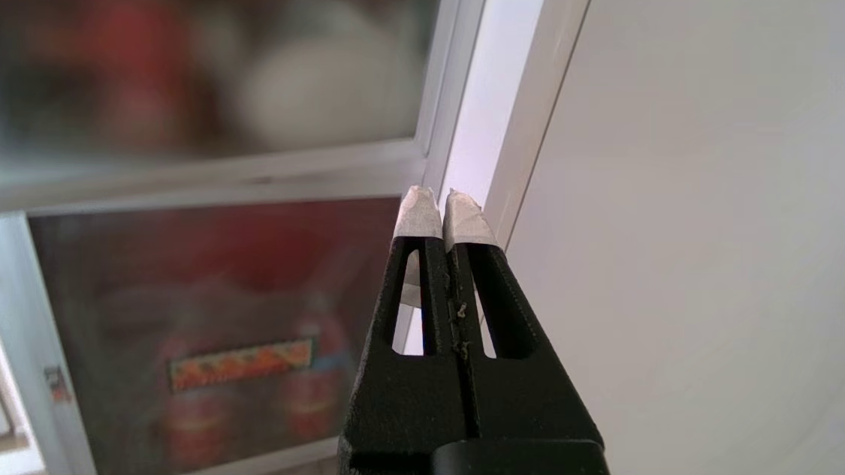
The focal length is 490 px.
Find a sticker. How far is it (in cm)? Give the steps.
Pixel: (267, 359)
Endpoints: (170, 376), (313, 353)
Size in the image = sqrt((313 - 170)^2 + (376 - 353)^2) = 145 px
True size: about 26.3 cm
Distance = focal length * true size / size in the image = 490 * 26.3 / 145 = 88.9 cm
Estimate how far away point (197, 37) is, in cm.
61.9
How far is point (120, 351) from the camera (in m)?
0.81
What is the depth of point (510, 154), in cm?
64.4
